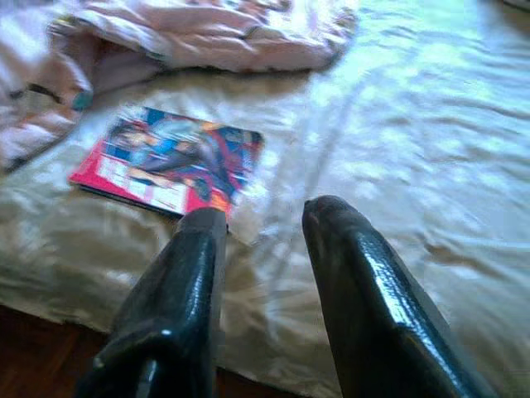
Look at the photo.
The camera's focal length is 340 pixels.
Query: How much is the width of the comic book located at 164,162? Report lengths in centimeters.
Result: 20.7 centimeters
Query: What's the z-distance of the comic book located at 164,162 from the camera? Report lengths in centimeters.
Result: 42.8 centimeters
